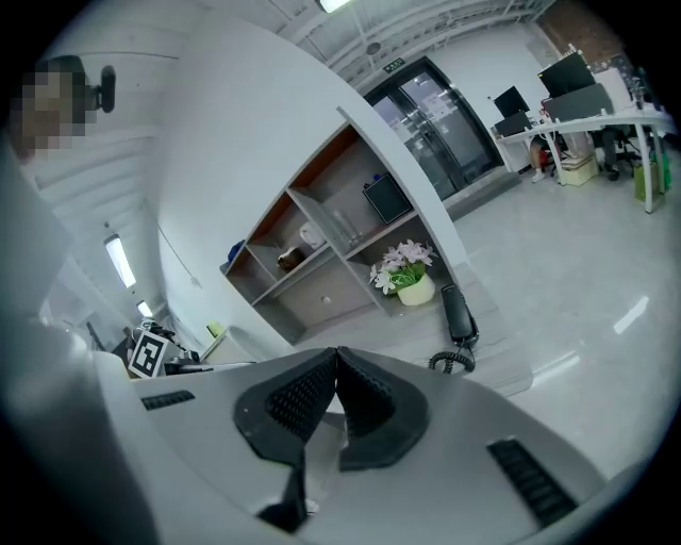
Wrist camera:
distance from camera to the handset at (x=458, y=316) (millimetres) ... 304
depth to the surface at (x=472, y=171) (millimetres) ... 2113
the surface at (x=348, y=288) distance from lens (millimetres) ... 723
